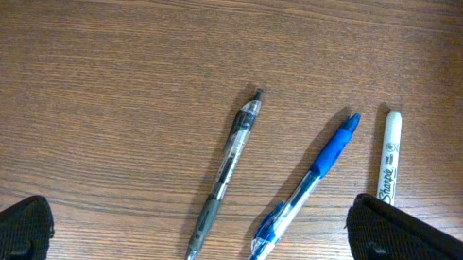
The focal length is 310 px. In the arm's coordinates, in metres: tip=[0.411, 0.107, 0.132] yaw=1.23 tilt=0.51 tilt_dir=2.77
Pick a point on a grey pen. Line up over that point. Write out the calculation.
Grey pen: pixel (247, 114)
Going straight down, the gripper lands at: (199, 156)
Gap right in the picture: about 0.035 m
Gap up in the picture: about 0.033 m
Picture right, in the arm's axes = (cos(yaw), sin(yaw)) = (cos(1.23), sin(1.23)) = (0.334, 0.942)
Picture up, in the arm's axes = (-sin(yaw), cos(yaw)) = (-0.942, 0.334)
Move = gap right * picture right + gap up * picture up = 0.035 * (0.334, 0.942) + 0.033 * (-0.942, 0.334) = (-0.019, 0.044) m
New position = tip + move = (0.411, 0.107) + (-0.019, 0.044) = (0.392, 0.151) m
Distance to move = sqrt((-0.019)^2 + 0.044^2) = 0.048 m
Lined up to begin with (within 0.02 m)? 0.048 >= 0.02, so no
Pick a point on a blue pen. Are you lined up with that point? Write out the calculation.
Blue pen: pixel (278, 219)
Going straight down, the gripper lands at: (199, 156)
Gap right in the picture: about 0.060 m
Gap up in the picture: about -0.047 m
Picture right, in the arm's axes = (cos(yaw), sin(yaw)) = (cos(1.23), sin(1.23)) = (0.334, 0.942)
Picture up, in the arm's axes = (-sin(yaw), cos(yaw)) = (-0.942, 0.334)
Move = gap right * picture right + gap up * picture up = 0.060 * (0.334, 0.942) + (-0.047) * (-0.942, 0.334) = (0.064, 0.041) m
New position = tip + move = (0.411, 0.107) + (0.064, 0.041) = (0.475, 0.148) m
Distance to move = sqrt(0.064^2 + 0.041^2) = 0.076 m
Lined up (within 0.02 m)? 0.076 >= 0.02, so no
